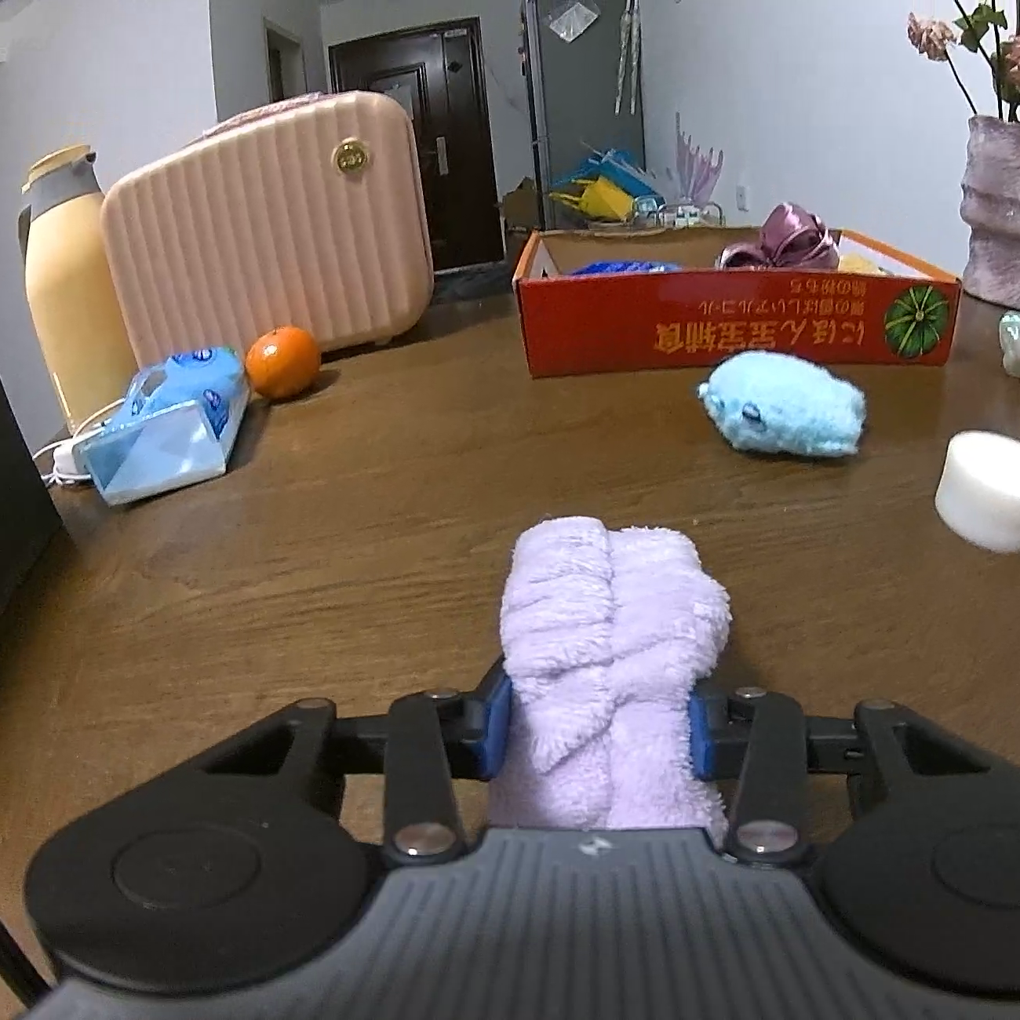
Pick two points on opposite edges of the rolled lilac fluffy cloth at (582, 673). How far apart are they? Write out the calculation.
Actual size ≈ 4.5 cm
Endpoints: (504, 670), (701, 679)
Apparent size = √((701 − 504)² + (679 − 670)²) = 197 px
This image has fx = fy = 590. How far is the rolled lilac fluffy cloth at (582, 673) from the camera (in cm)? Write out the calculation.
Distance = focal length × actual size ÷ apparent size = 590 × 4.5 ÷ 197 = 13.5 cm
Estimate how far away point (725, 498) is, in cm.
26.5
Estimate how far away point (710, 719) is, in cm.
10.5
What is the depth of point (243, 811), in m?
0.056
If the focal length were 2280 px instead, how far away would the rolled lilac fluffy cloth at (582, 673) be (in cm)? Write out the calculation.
Distance = focal length × actual size ÷ apparent size = 2280 × 4.5 ÷ 197 = 52.1 cm
